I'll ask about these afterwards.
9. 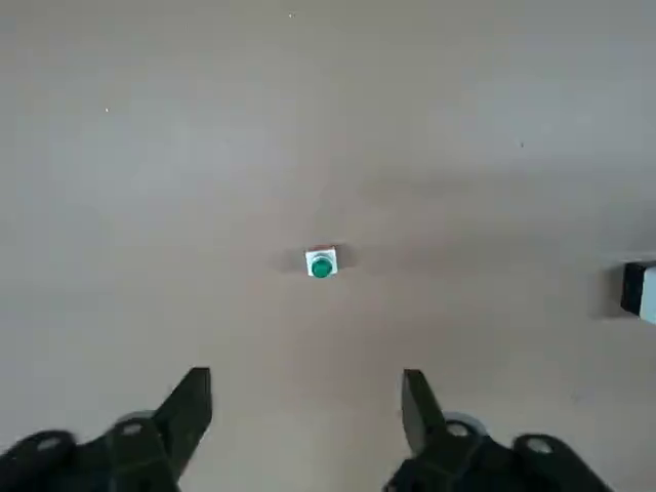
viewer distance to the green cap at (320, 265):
474 mm.
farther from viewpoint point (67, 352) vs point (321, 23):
Point (67, 352).
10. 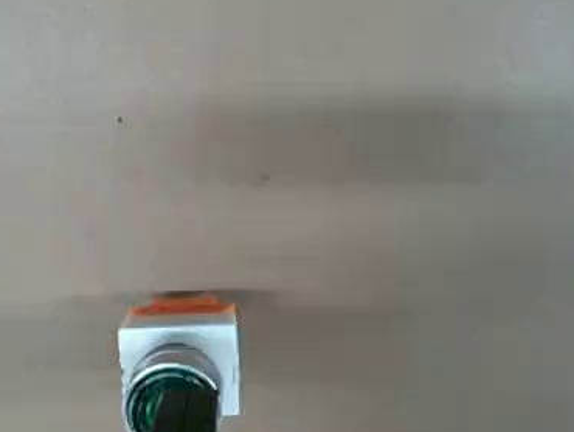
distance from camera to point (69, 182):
215 mm.
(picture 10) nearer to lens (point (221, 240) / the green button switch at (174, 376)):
The green button switch at (174, 376).
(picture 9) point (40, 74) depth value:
491 mm.
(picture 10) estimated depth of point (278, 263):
230 mm.
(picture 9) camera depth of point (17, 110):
499 mm.
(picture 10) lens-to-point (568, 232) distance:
241 mm.
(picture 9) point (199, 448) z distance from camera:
598 mm.
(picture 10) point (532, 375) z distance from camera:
250 mm.
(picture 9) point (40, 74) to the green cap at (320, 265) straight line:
423 mm.
